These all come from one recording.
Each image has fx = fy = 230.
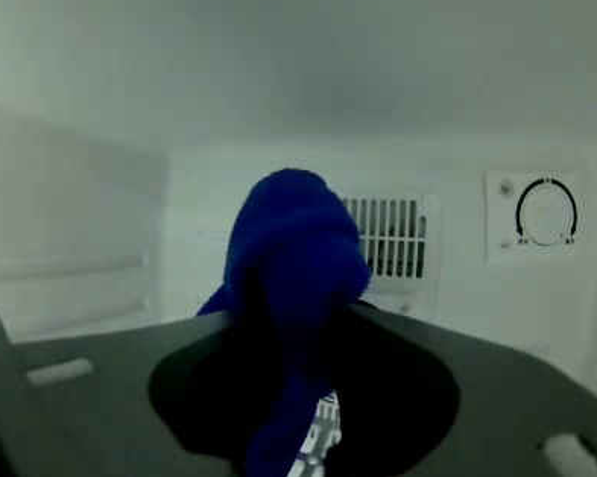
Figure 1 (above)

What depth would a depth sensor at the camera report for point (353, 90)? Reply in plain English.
Somewhere near 8.6 centimetres.
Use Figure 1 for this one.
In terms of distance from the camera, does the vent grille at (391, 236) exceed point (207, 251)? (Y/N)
N
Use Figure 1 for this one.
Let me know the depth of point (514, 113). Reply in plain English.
Looks like 7.6 centimetres.
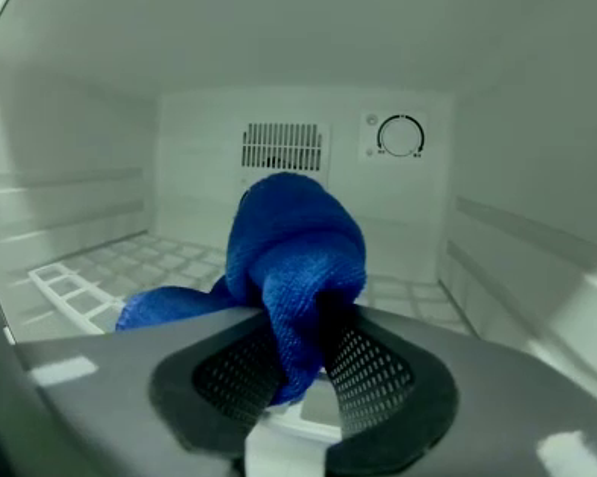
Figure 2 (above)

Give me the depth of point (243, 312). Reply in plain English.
Close to 9.6 centimetres.
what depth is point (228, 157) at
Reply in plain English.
I'd say 24.1 centimetres.
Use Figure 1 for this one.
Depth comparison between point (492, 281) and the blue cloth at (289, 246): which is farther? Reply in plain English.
I think point (492, 281).
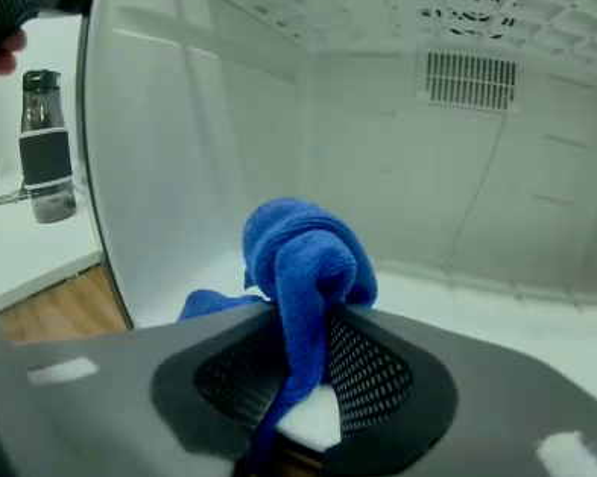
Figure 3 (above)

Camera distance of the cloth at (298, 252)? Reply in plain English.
About 10.1 centimetres from the camera.
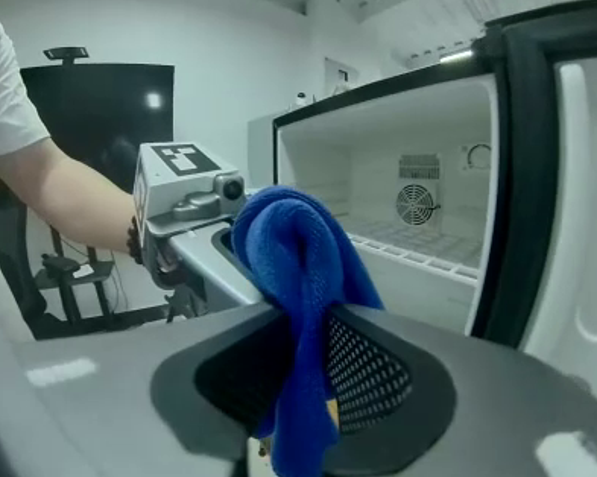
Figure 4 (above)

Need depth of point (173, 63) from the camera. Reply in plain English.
Its depth is about 125.2 centimetres.
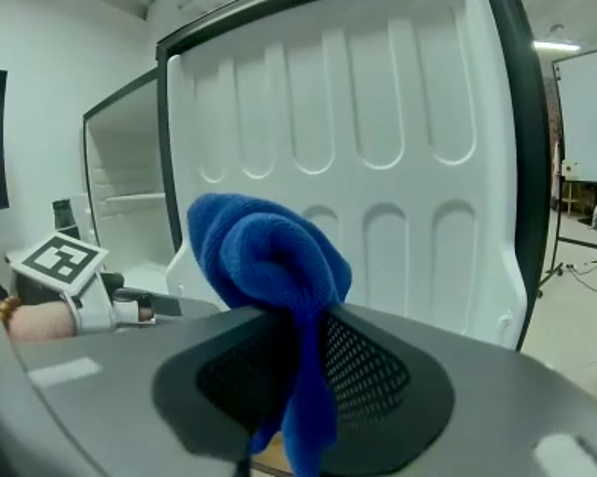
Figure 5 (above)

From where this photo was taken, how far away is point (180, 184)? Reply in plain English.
Maybe 24.9 centimetres.
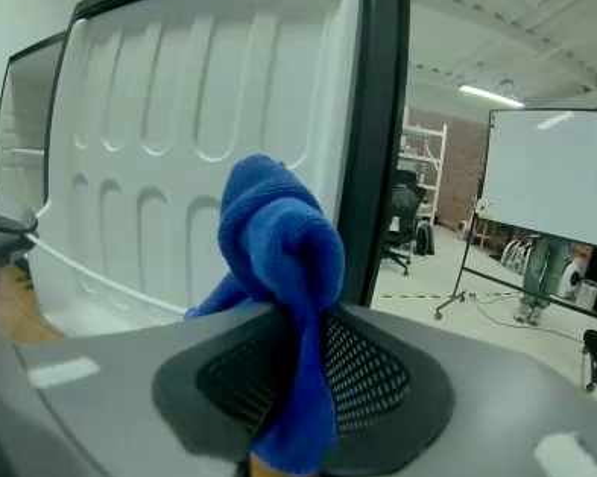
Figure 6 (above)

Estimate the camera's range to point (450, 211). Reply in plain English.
It's roughly 349.8 centimetres from the lens.
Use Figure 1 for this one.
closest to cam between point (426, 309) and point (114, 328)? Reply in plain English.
It's point (426, 309).
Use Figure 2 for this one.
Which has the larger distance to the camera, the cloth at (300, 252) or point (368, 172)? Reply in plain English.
The more distant is point (368, 172).
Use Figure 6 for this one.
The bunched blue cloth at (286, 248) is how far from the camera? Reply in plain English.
Looks like 9.8 centimetres.
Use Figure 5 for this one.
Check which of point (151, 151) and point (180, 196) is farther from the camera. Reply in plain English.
point (151, 151)
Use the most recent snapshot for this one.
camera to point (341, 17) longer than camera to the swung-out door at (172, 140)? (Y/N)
N
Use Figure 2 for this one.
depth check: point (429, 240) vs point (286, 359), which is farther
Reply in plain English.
The more distant is point (429, 240).
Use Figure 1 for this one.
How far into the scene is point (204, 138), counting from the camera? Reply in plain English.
Somewhere near 15.3 centimetres.
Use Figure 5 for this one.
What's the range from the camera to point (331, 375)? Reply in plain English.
Maybe 10.5 centimetres.
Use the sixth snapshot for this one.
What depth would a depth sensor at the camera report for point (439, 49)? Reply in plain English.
Depth: 201.4 centimetres.
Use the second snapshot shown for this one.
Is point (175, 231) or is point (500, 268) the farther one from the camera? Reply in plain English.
It's point (175, 231).
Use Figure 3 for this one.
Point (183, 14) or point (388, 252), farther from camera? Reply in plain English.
Point (388, 252), by depth.
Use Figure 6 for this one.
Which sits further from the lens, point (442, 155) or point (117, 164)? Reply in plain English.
Point (442, 155).
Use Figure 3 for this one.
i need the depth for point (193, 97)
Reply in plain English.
The depth is 11.6 centimetres.
